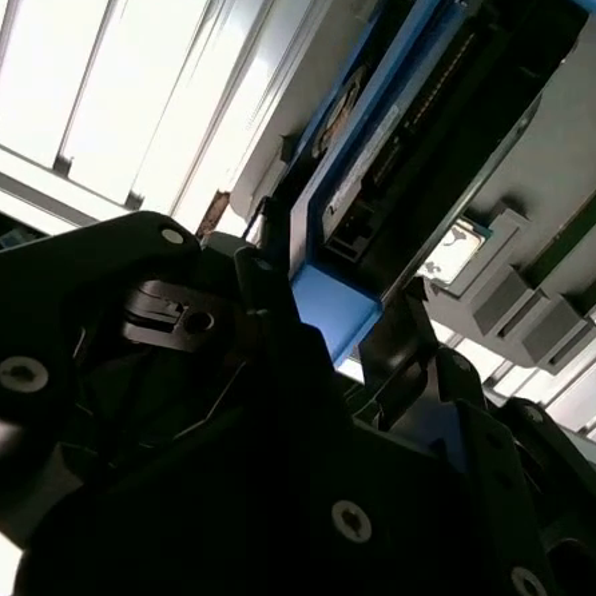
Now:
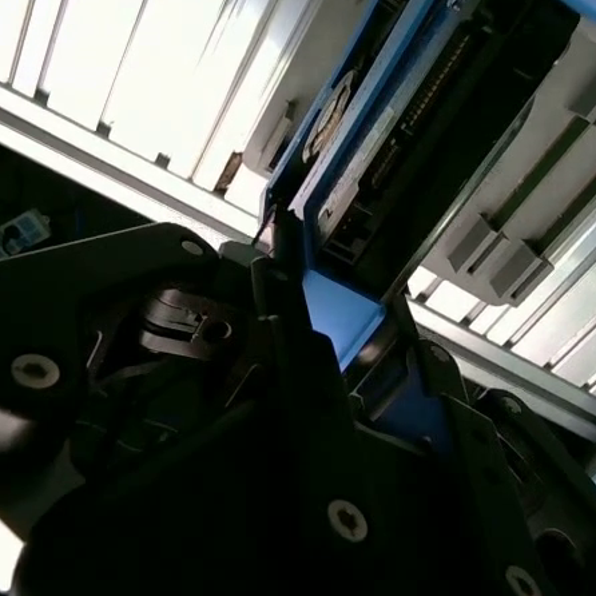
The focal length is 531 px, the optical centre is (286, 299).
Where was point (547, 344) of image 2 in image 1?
[583, 407]
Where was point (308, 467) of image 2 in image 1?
on the gripper
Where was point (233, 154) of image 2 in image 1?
[217, 194]
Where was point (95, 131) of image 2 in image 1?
[52, 169]
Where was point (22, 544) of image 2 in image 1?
on the gripper
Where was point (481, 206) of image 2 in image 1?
[515, 256]
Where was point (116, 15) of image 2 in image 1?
[73, 31]
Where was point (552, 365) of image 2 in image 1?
[588, 430]
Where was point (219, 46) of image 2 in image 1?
[199, 68]
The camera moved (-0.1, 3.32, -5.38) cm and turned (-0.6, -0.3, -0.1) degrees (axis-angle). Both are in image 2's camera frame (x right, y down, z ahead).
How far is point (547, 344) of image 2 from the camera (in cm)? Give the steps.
In image 1: (583, 407)
Lens distortion: small
Without the rotation = (583, 407) rotated by (0.6, 0.3, 0.1) degrees = (586, 402)
Disparity in y = 402 - 344 = 58 px
Pixels from centre = 402 - 299 = 103 px
Depth = (focal length * move down - pixels from centre * move ahead) / disparity = (531 * 3.32 - 103 * (-5.38)) / 58 = (1762.92 - (-554.14)) / 58 = 2317.06 / 58 = 39.9 cm
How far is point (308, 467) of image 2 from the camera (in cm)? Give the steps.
In image 1: it moves with the camera, so can't triangulate
Estimated depth: about 6.9 cm
